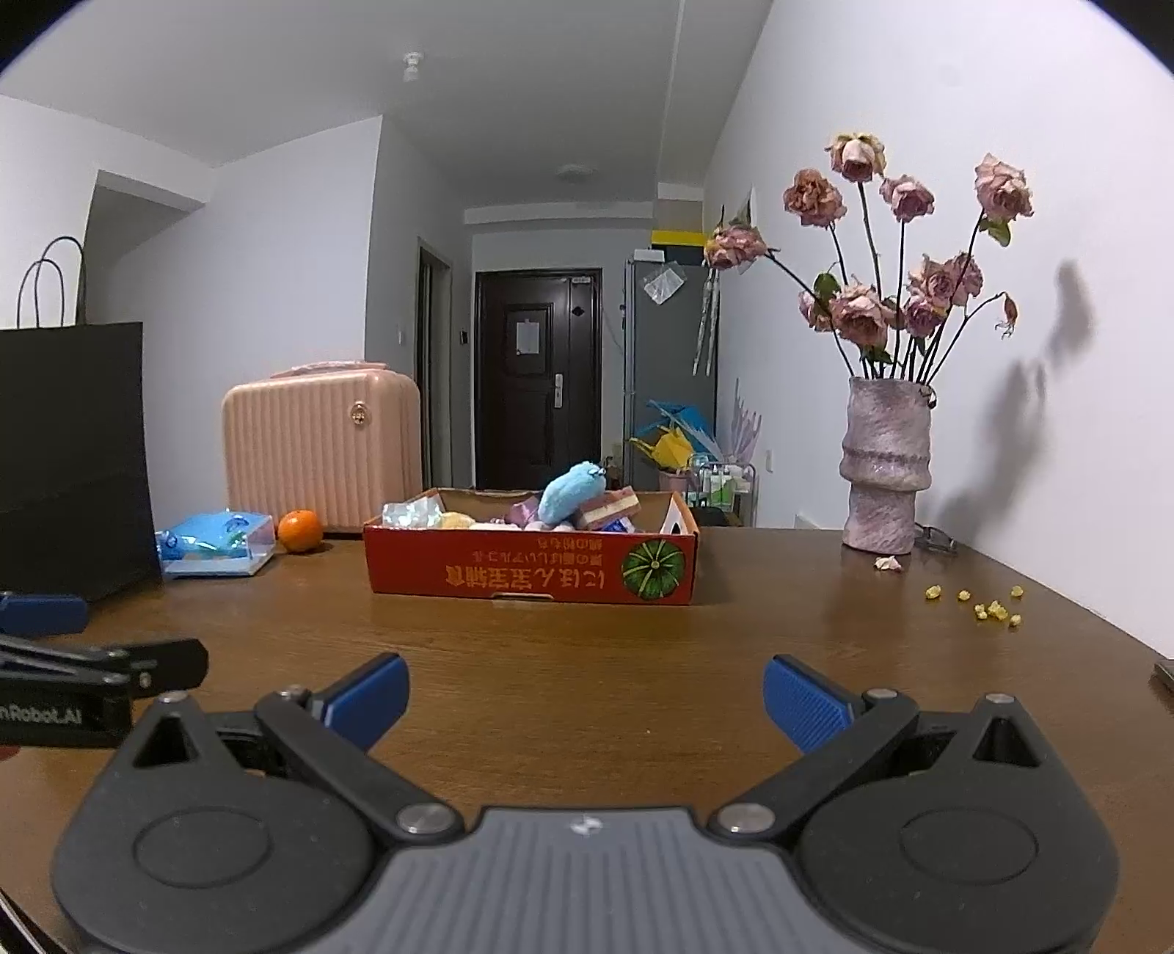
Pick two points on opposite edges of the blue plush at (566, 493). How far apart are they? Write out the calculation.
True size ~ 8.8 cm
Opposite edges: (537, 515), (603, 468)
Apparent size = sqrt((603 - 537)**2 + (515 - 468)**2) = 81 px
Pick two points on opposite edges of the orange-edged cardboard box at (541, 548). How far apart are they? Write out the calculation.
True size ~ 32.3 cm
Opposite edges: (365, 548), (697, 548)
Apparent size = 697 - 365 = 332 px
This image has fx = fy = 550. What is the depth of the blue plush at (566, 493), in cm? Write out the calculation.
Depth = focal length * true size / apparent size = 550 * 8.8 / 81 = 59.8 cm
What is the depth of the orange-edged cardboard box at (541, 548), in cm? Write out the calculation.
Depth = focal length * true size / apparent size = 550 * 32.3 / 332 = 53.5 cm
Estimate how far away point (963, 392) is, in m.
0.725
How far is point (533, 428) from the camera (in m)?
4.981
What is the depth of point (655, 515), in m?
0.713
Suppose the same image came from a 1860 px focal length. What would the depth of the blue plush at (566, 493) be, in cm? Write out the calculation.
Depth = focal length * true size / apparent size = 1860 * 8.8 / 81 = 202.1 cm
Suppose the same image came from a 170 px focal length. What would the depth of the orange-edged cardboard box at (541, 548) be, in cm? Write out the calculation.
Depth = focal length * true size / apparent size = 170 * 32.3 / 332 = 16.5 cm
